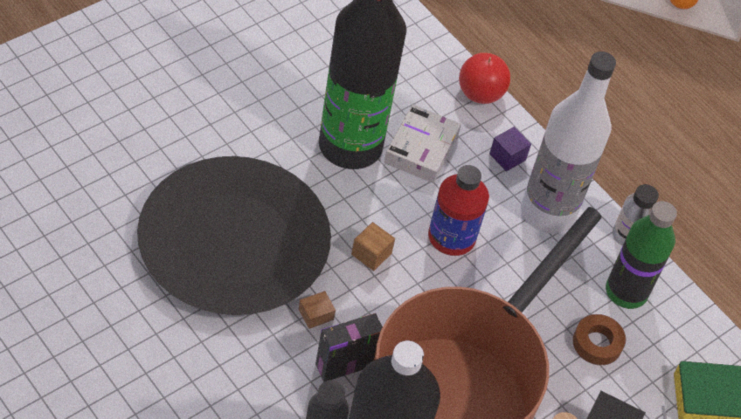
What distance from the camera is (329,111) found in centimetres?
192.8

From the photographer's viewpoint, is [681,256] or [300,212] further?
[681,256]

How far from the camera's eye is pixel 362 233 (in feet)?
6.203

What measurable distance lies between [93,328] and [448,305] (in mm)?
429

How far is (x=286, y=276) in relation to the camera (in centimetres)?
187.4

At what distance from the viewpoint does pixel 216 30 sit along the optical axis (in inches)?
83.09

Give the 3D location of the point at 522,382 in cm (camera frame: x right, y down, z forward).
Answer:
(18.3, 21.0, 181.2)

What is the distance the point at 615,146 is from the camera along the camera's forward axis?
2.875 meters

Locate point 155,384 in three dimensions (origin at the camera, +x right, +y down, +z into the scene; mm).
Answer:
(-254, 208, 1775)

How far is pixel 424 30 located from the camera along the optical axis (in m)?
2.157

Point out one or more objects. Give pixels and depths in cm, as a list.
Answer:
- block (373, 246): 188.1 cm
- bottle (634, 210): 192.0 cm

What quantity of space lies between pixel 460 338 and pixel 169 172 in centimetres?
44.0

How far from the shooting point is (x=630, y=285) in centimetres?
187.5

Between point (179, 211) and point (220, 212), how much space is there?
53mm

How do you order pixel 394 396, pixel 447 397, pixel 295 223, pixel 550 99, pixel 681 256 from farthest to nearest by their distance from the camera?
pixel 550 99
pixel 681 256
pixel 295 223
pixel 447 397
pixel 394 396

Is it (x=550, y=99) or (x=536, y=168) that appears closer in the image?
(x=536, y=168)

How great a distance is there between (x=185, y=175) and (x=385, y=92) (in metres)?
0.284

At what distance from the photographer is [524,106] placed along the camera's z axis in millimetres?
2908
